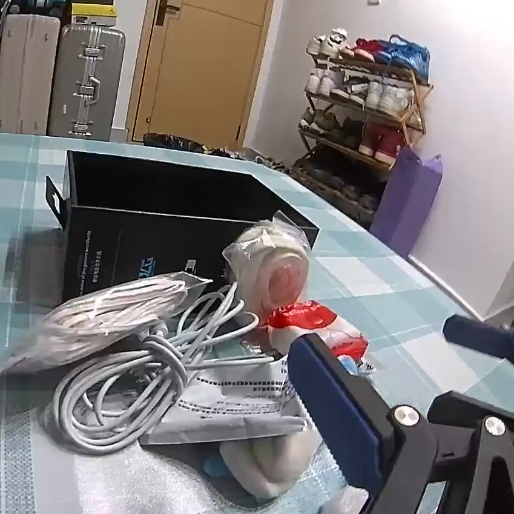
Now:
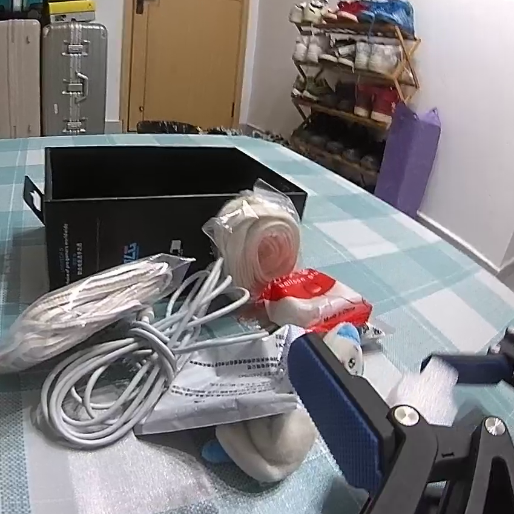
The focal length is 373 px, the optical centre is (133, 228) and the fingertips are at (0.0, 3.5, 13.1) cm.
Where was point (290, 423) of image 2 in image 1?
[292, 444]
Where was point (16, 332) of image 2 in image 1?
[38, 334]
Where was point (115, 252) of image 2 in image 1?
[131, 264]
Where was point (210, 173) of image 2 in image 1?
[224, 197]
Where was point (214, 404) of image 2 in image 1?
[221, 421]
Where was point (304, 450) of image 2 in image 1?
[299, 471]
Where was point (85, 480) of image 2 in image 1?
[90, 484]
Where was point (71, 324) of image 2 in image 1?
[95, 331]
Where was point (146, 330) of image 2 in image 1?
[161, 344]
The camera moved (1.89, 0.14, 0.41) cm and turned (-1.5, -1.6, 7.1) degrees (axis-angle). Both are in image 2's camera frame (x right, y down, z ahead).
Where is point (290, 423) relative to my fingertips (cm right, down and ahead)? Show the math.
Same point in image 1: (292, 444)
Lens distortion: too large to triangulate
Depth ≈ 12.6 cm
Right of the camera ≈ 6.3 cm
Down from the camera ≈ 7.9 cm
From the fingertips = (right, down, depth) - fingertips = (6.3, 7.9, 12.6) - (0.0, 3.5, 13.1) = (6.3, 4.4, -0.5) cm
Would the fingertips close on that exact spot? no
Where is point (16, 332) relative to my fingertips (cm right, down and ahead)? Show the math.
Same point in image 1: (38, 334)
Lens distortion: small
Corrected for the turn = (38, 334) rotated by (1.5, 1.6, -7.1) degrees = (63, 333)
Parallax in x = 63 - 16 = 47 px
Pixels from centre = 63 - 133 = -70 px
Depth = (focal length · move right - pixels from centre · move ahead) / parallax = (373 · 1.89 - (-70) · 0.41) / 47 = (704.97 - (-28.7)) / 47 = 733.67 / 47 = 15.6 cm
Right of the camera ≈ -5.2 cm
Down from the camera ≈ 4.7 cm
From the fingertips = (right, down, depth) - fingertips = (-5.2, 4.7, 15.6) - (0.0, 3.5, 13.1) = (-5.2, 1.2, 2.5) cm
Would the fingertips close on that exact spot? no
